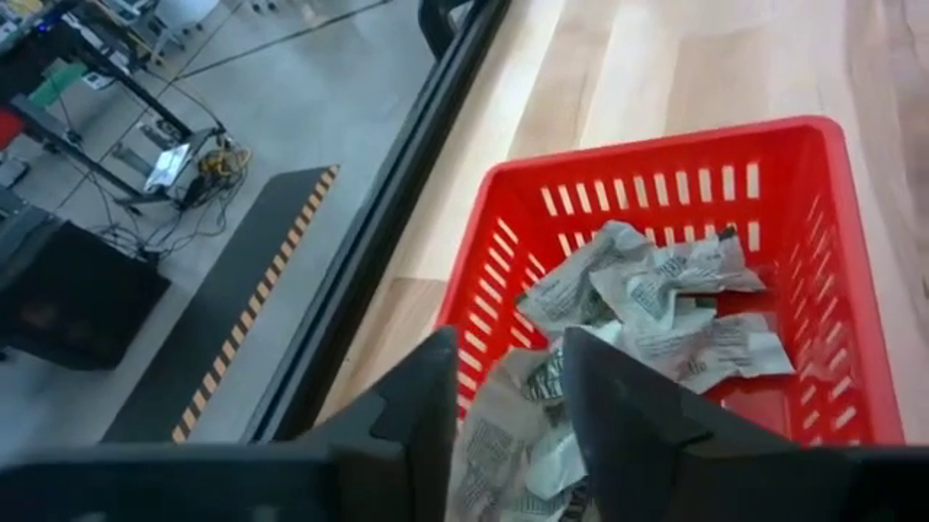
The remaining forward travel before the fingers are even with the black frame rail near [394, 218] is 17.2 cm.
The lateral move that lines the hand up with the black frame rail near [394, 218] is 5.4 cm left.
